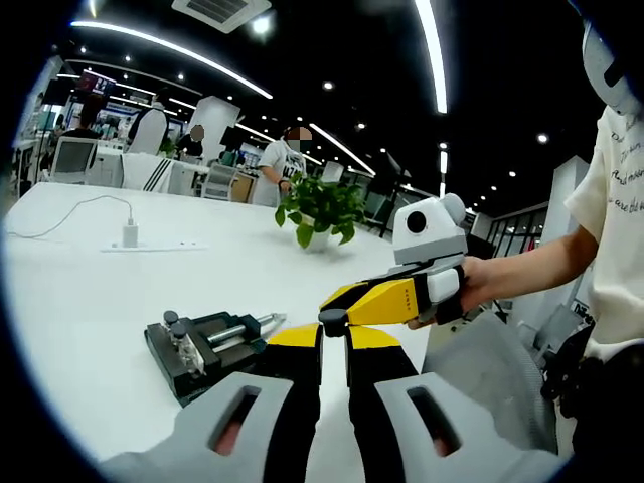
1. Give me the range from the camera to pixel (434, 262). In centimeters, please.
approximately 18.7 cm
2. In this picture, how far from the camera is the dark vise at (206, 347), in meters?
approximately 0.179 m
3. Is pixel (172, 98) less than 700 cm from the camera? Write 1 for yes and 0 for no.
1
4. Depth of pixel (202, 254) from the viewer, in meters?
approximately 0.467 m
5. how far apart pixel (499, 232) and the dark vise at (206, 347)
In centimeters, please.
approximately 635.6 cm
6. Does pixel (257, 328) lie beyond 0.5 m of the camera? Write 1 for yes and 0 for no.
0
